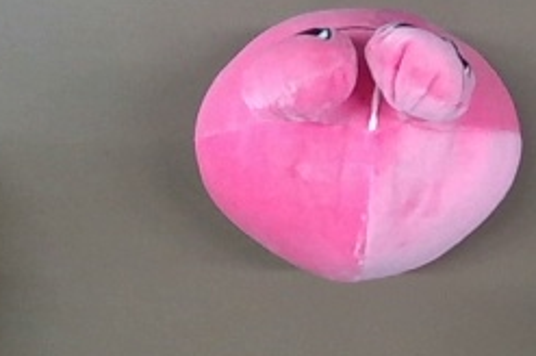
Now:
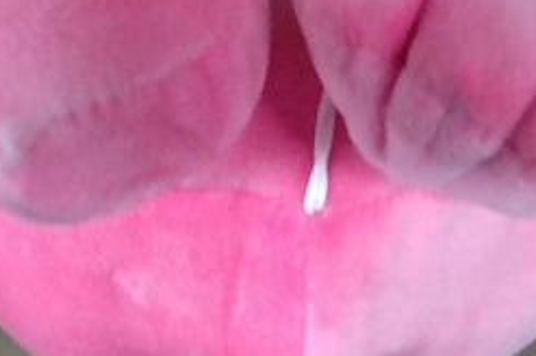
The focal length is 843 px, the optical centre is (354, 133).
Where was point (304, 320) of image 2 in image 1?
[369, 177]
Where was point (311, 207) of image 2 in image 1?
[371, 129]
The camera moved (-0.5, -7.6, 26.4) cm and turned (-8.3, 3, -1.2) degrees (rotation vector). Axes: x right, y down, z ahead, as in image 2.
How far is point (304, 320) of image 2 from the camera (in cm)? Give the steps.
Same point in image 1: (369, 177)
Lens distortion: small
Without the rotation = (369, 177) rotated by (8.3, -3, 1.2) degrees = (325, 54)
Parallax in y = 54 − 320 = -266 px
Pixels from centre = 54 − 133 = -79 px
Depth = (focal length × move down − pixels from centre × move ahead) / parallax = (843 × (-7.6) − (-79) × 26.4) / (-266) = (-6406.8 − (-2085.6)) / (-266) = -4321.2 / (-266) = 16.2 cm
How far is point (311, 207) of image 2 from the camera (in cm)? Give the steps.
Same point in image 1: (371, 129)
Lens distortion: small
Without the rotation = (371, 129) rotated by (8.3, -3, 1.2) degrees = (328, 6)
Parallax in y = 6 − 207 = -201 px
Pixels from centre = 6 − 133 = -127 px
Depth = (focal length × move down − pixels from centre × move ahead) / parallax = (843 × (-7.6) − (-127) × 26.4) / (-201) = (-6406.8 − (-3352.8)) / (-201) = -3054 / (-201) = 15.2 cm
